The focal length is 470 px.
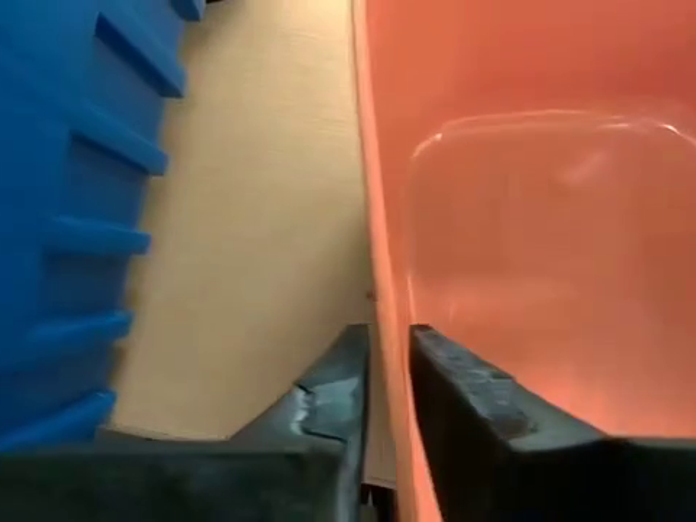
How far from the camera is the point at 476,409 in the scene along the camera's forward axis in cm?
6.5

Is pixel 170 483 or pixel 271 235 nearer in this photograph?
pixel 170 483

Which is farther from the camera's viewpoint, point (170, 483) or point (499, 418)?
point (499, 418)

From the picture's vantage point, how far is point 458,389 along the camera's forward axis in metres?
0.07

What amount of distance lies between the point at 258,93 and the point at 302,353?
0.12m

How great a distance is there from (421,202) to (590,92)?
0.09 m

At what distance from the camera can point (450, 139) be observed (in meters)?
0.21

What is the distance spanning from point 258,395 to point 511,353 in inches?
4.04

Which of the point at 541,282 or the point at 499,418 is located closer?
the point at 499,418

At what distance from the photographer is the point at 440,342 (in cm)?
9.3

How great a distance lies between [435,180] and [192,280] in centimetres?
11.3

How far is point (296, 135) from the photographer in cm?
21.0

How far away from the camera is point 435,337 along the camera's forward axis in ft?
0.31

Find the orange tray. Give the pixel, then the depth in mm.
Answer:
(570, 261), 200 mm

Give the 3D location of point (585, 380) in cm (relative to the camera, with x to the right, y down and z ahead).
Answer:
(9.5, 4.8, 18.7)

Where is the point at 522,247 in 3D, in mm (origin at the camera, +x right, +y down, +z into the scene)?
(75, -6, 201)

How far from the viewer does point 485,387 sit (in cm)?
7.2

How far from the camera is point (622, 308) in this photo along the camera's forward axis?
0.20 metres
